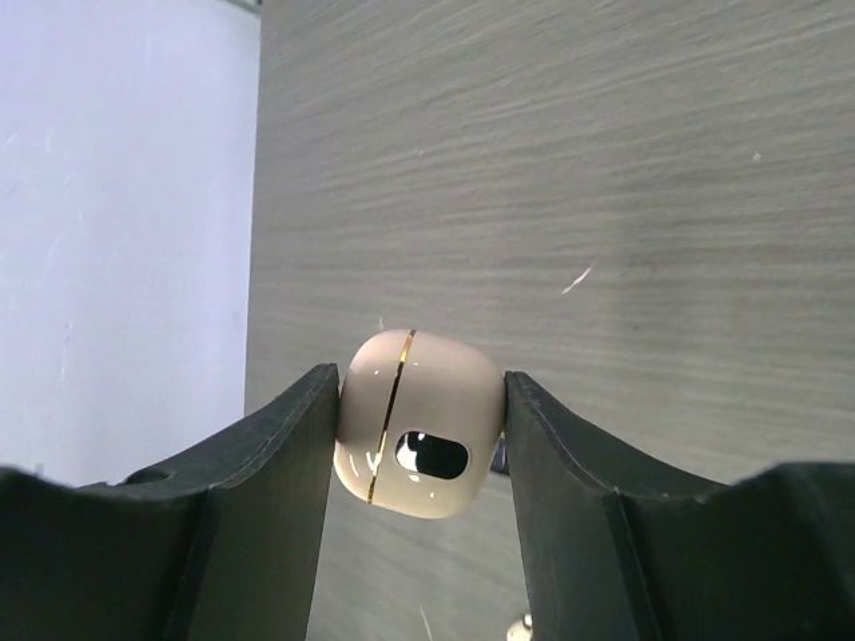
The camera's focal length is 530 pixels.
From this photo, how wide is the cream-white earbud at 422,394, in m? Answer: The cream-white earbud at 422,394: about 0.041 metres.
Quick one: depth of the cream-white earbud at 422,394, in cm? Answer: That's 13.1 centimetres.
